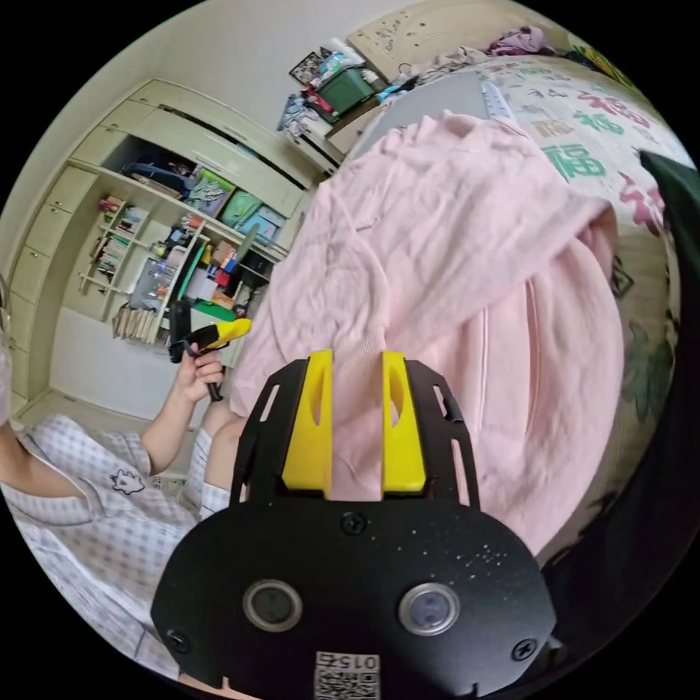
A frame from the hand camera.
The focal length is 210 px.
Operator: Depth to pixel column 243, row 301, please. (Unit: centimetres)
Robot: It's roughly 269.3 centimetres from the lens.
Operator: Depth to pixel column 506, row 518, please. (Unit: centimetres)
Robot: That's 10.8 centimetres.
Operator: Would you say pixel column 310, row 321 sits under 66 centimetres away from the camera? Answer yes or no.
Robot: Yes.
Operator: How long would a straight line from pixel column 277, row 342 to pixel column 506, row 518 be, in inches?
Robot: Roughly 16.7 inches in a straight line.
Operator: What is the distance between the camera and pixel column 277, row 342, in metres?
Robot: It's roughly 0.406 metres from the lens.
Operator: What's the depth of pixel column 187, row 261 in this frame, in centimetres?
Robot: Close to 180.7 centimetres.
